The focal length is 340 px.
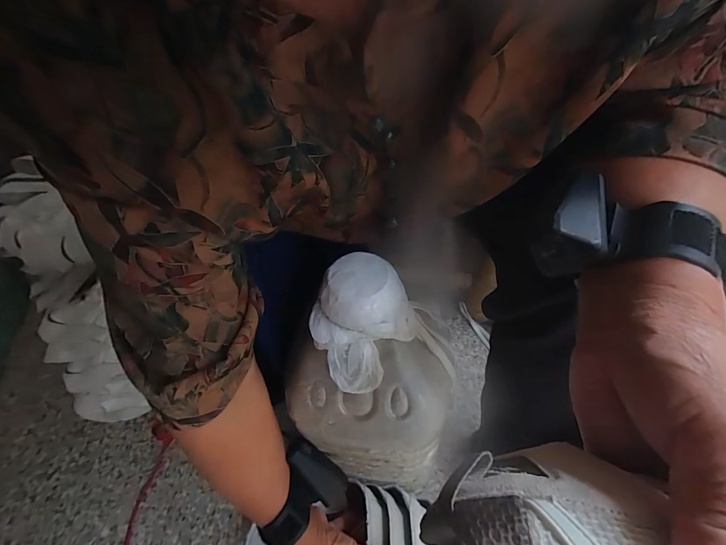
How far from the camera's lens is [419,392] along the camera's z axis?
319 mm

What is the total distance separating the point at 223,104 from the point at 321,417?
27.0 cm

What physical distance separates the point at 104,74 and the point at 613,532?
0.27 metres

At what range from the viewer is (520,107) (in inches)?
7.86

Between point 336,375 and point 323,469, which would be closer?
point 336,375

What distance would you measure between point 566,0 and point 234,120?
0.560 feet

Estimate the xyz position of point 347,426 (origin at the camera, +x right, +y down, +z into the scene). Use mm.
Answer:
(-15, 144, 318)

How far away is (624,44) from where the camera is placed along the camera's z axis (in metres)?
0.16

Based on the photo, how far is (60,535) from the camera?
21.07 inches

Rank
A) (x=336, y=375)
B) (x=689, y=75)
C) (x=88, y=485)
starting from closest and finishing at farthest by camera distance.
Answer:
(x=689, y=75), (x=336, y=375), (x=88, y=485)

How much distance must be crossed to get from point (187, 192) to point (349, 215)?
13.0cm

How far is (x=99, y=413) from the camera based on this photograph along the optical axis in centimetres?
59.8

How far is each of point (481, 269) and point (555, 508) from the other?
0.62 meters

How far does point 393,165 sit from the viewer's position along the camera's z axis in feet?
0.84

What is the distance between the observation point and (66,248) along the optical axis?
644 mm

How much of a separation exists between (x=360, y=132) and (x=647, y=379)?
0.690ft

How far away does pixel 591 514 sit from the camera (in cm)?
12.2

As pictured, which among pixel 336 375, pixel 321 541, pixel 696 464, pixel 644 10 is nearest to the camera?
pixel 696 464

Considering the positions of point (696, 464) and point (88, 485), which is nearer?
point (696, 464)

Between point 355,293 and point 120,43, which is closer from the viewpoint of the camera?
point 120,43

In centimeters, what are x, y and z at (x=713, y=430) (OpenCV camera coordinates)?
(11.5, 5.2, 11.1)

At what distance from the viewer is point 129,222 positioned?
7.49 inches

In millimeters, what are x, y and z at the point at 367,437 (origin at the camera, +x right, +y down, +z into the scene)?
(4, 153, 316)
